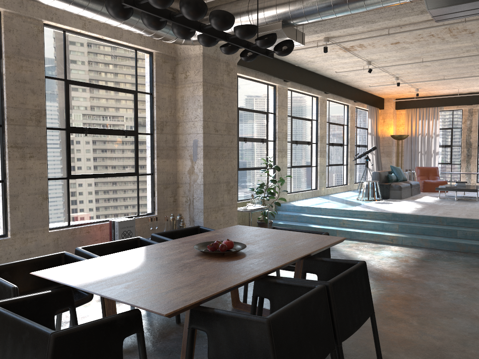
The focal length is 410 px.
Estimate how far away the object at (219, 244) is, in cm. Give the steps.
Edges: (207, 248), (234, 243)
True size ~ 22.3 cm
Size in the image = sqrt((234 - 207)**2 + (248 - 243)**2) = 27 px
Distance from the camera = focal length * true size / size in the image = 410 * 22.3 / 27 = 338.6 cm
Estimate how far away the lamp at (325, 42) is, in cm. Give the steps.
Edges: (326, 37), (326, 53)
True size ~ 29.0 cm
Size in the image = 53 - 37 = 16 px
Distance from the camera = focal length * true size / size in the image = 410 * 29.0 / 16 = 743.1 cm
